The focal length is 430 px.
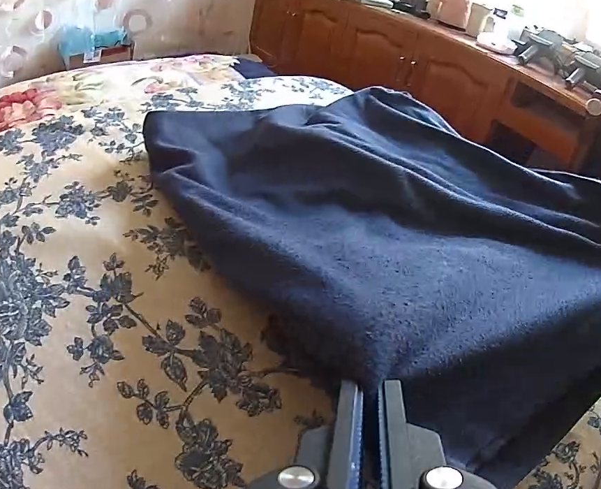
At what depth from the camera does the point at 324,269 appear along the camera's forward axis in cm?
18.9

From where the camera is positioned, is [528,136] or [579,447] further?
[528,136]

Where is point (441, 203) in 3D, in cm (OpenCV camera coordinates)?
(8.4, -2.5, 24.7)

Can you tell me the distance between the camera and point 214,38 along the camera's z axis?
202.4cm

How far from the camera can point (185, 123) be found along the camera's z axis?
0.320 meters

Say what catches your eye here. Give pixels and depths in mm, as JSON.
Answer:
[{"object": "bed", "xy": [26, 308], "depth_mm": 194}, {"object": "blue cloth", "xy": [391, 237], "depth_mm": 229}]

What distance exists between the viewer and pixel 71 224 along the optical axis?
0.247 meters

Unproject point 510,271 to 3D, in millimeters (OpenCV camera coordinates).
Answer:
(106, 12, 199)

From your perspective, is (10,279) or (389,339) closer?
(389,339)

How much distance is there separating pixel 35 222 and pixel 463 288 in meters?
0.258

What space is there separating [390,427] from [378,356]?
0.062 meters

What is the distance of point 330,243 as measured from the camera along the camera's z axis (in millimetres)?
218

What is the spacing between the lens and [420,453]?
0.081 metres

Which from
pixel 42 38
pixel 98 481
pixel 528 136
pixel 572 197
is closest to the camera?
pixel 98 481

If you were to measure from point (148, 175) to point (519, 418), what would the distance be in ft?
0.912

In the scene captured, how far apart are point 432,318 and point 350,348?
0.038 meters

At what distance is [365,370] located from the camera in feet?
0.491

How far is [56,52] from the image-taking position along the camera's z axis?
5.192ft
